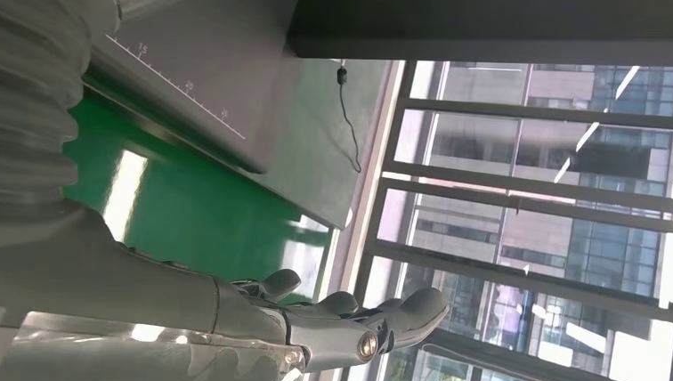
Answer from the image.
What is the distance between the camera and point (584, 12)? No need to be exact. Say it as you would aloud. thirty-two centimetres
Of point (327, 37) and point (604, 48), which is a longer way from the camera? point (327, 37)
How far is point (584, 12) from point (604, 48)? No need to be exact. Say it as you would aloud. four centimetres
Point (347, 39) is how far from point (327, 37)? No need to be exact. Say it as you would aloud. two centimetres
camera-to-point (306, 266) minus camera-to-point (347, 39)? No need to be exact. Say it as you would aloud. twenty-six centimetres
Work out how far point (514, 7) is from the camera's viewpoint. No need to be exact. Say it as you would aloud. thirty-five centimetres
